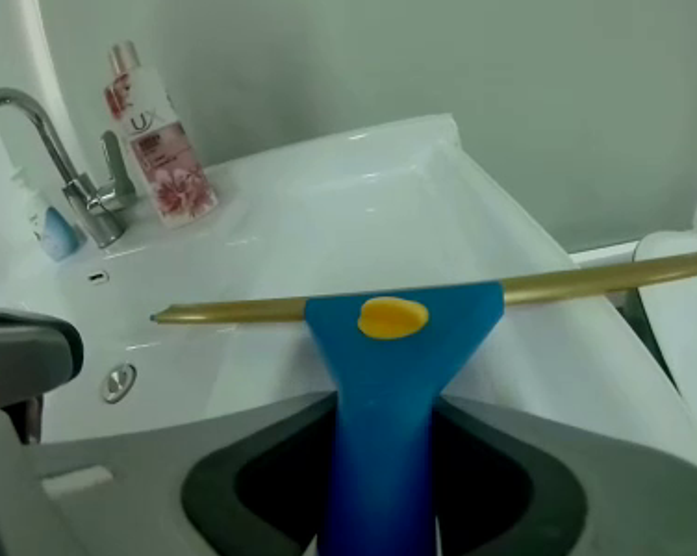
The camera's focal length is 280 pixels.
Q: From the camera's point of view, which is nearer: pixel column 273, row 430 or pixel column 608, row 84?
A: pixel column 273, row 430
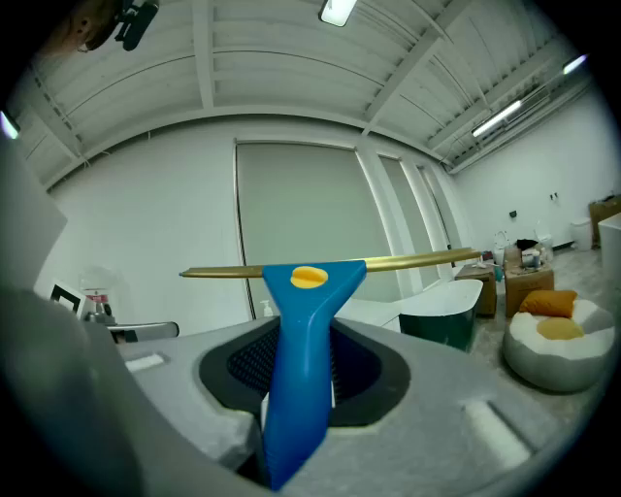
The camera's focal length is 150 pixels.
Q: From the camera's point of view, which is nearer: pixel column 300, row 191 or the squeegee seen at column 300, row 339?
A: squeegee seen at column 300, row 339
